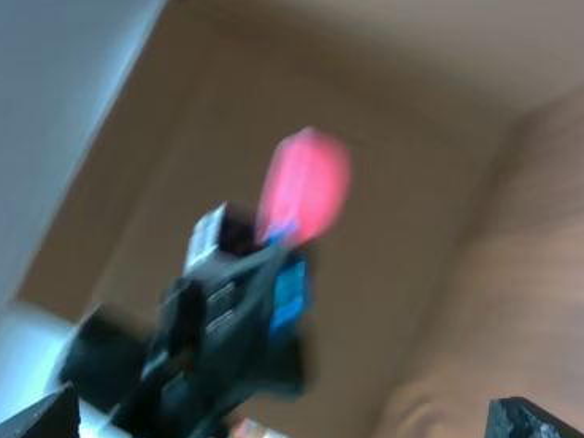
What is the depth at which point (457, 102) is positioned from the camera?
3.416 ft

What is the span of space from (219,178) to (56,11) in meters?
1.696

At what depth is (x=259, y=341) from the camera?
0.296 meters

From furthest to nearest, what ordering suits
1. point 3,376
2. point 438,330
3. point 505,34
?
1. point 3,376
2. point 438,330
3. point 505,34

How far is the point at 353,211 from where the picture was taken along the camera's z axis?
101.2cm

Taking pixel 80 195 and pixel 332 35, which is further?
pixel 332 35

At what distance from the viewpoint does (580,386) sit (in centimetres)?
53.4

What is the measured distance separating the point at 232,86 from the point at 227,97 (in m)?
0.024

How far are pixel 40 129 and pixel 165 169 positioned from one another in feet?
4.900

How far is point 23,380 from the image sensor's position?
7.071 feet

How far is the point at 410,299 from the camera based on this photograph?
3.316 feet

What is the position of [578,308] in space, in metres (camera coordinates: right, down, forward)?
(0.334, 0.105, 0.594)

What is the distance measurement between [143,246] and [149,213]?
0.064m

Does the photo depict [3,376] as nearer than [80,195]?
No

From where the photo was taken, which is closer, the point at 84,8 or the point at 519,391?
the point at 519,391

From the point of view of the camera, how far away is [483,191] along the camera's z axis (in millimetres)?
1023

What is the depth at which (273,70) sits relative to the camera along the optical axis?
1.012 metres

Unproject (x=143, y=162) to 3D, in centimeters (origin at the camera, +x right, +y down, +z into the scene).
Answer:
(-28.1, -10.6, 97.6)

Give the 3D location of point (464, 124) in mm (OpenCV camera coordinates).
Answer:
(347, -190, 1040)

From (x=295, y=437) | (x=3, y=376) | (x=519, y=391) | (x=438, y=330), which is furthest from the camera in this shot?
(x=3, y=376)

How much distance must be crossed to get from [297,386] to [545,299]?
0.474 m

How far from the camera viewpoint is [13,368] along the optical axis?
2.153 meters

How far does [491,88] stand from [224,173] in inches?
20.96
